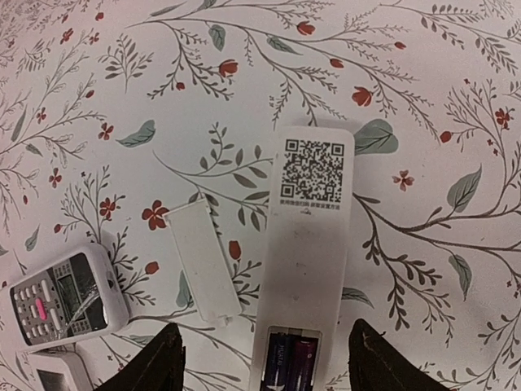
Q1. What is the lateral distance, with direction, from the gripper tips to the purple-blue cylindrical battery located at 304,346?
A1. 1.7 cm to the right

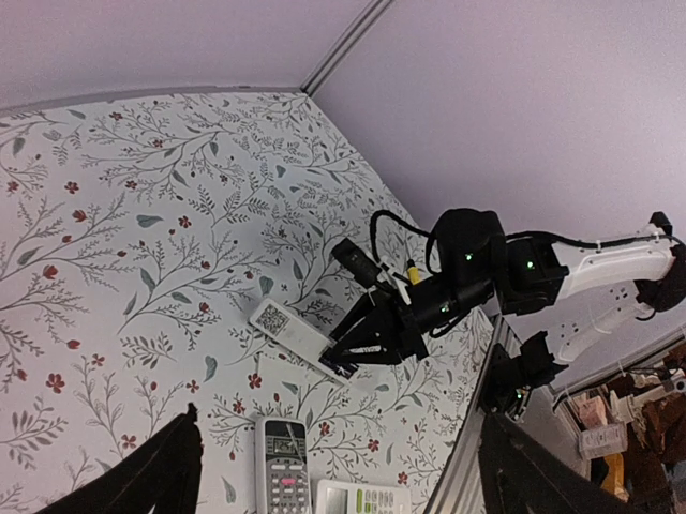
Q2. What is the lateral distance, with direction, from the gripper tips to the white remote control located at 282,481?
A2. 5.4 cm to the left

